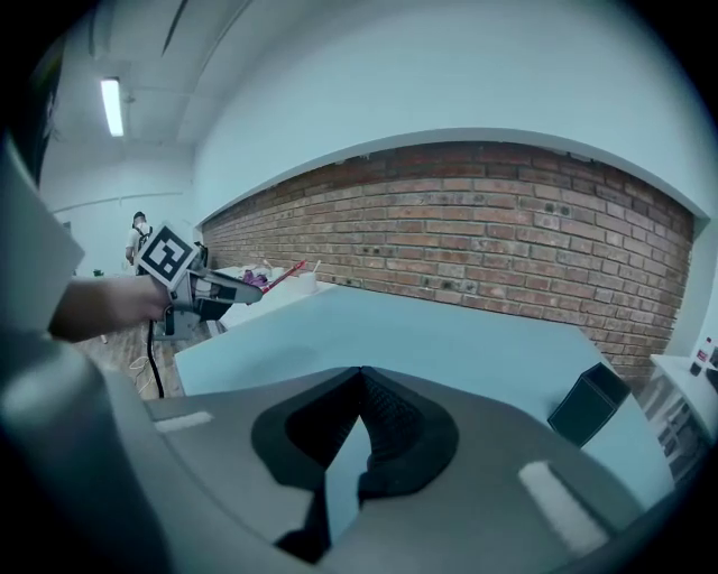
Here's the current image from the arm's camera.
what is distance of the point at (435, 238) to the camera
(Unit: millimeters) Approximately 643 mm.
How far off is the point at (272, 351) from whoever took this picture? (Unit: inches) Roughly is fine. 16 in, roughly.
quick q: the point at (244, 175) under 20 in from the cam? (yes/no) no
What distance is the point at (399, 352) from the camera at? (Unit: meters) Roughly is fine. About 0.40 m from the camera.
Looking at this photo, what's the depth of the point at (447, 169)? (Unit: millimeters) Looks like 545 mm.
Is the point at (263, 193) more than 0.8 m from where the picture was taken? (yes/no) yes
